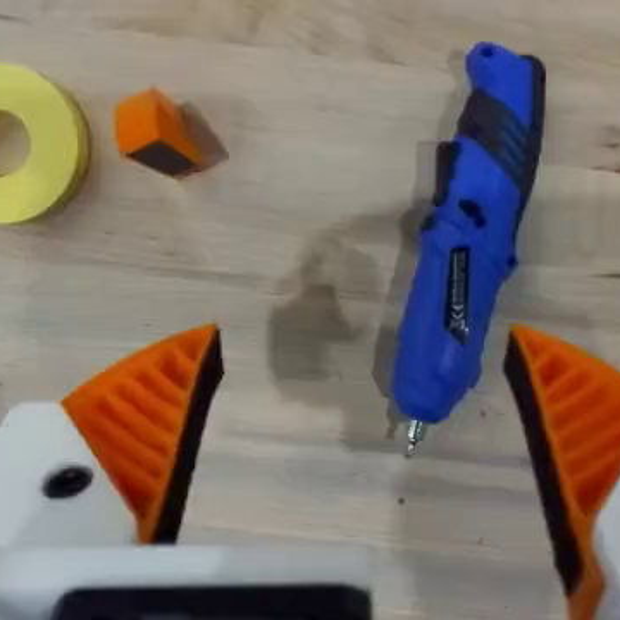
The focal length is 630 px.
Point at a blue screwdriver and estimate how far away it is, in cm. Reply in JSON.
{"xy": [486, 162], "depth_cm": 32.9}
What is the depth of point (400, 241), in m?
0.370
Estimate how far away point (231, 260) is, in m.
0.370
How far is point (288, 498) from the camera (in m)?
0.382
